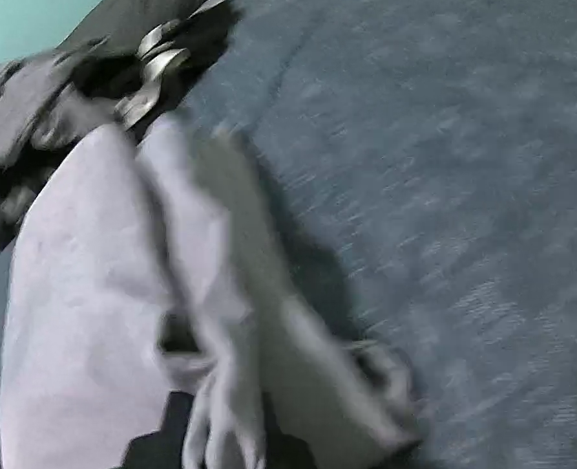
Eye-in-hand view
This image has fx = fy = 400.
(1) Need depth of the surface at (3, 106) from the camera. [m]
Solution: Looks like 0.43 m.
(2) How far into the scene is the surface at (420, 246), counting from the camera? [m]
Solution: It's 0.17 m away.
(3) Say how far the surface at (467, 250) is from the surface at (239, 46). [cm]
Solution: Straight line: 39 cm.
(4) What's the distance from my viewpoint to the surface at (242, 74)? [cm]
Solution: Close to 38 cm.
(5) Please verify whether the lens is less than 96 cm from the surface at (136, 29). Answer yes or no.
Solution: yes
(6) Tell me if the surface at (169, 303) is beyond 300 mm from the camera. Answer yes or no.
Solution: no
